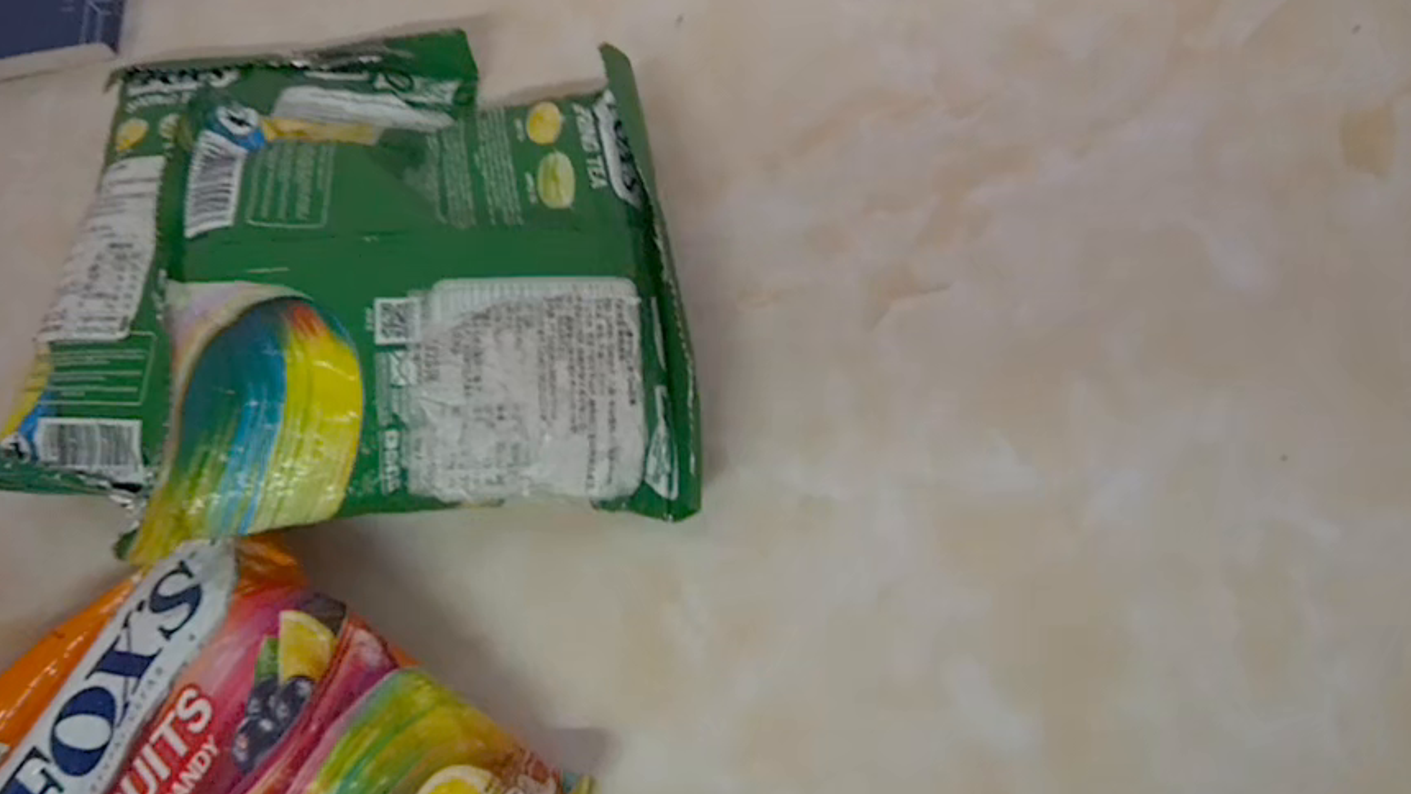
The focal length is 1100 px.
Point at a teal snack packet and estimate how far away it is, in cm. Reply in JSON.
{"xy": [422, 281], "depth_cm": 29.8}
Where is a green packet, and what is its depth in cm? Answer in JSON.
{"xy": [82, 438], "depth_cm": 32.7}
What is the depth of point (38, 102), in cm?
41.9
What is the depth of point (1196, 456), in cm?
29.4
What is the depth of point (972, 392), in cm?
31.2
